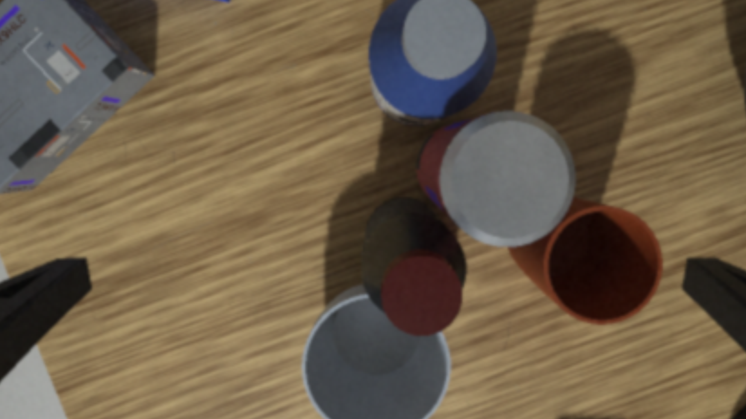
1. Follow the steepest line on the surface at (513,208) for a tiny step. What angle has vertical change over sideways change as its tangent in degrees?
Approximately 0°.
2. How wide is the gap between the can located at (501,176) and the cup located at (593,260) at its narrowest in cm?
Approximately 1.6 cm.
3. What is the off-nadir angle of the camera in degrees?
Approximately 7°.
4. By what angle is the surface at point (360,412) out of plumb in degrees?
Approximately 6°.
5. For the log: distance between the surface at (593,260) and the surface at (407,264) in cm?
Approximately 17.4 cm.
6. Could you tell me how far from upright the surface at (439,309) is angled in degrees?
Approximately 90°.
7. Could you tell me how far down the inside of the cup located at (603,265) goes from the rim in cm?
Approximately 8.0 cm.
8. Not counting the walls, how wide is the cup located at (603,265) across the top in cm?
Approximately 5.3 cm.
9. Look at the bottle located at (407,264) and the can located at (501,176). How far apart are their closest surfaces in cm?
Approximately 0.4 cm.
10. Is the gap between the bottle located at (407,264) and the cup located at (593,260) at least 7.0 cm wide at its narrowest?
Nope.
